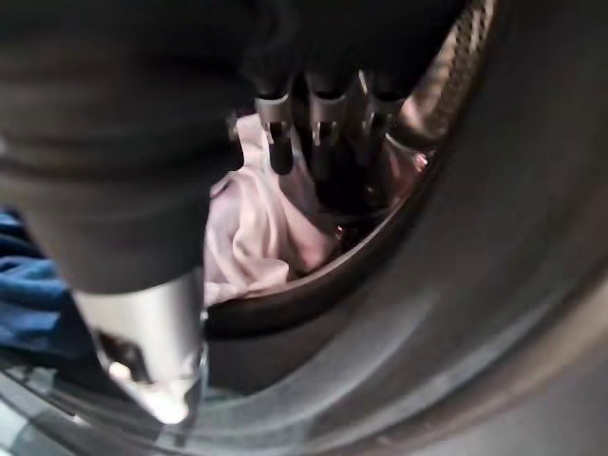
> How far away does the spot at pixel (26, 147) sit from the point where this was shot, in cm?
5.2cm
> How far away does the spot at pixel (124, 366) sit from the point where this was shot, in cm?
9.2cm
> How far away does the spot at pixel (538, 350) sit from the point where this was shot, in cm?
8.0cm
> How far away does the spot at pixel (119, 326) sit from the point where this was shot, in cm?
8.4cm
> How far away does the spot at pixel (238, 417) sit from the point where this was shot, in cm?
13.9cm
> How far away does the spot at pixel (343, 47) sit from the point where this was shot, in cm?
6.5cm
